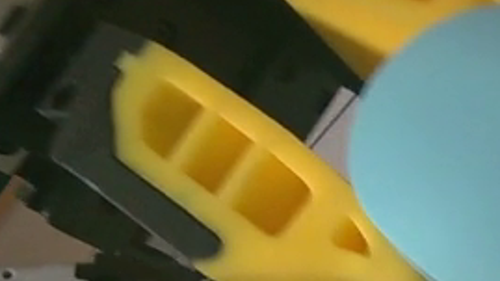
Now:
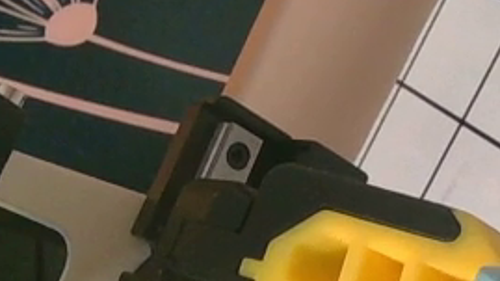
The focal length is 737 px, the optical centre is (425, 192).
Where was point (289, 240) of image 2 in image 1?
out of view
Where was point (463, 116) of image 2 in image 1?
out of view
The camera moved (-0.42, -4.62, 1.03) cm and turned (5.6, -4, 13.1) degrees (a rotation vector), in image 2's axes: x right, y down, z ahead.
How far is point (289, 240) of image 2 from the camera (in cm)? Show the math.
Same point in image 1: out of view, so can't triangulate
Estimated depth ≈ 13.8 cm
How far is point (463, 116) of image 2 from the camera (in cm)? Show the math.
Same point in image 1: out of view, so can't triangulate
Estimated depth ≈ 57.4 cm
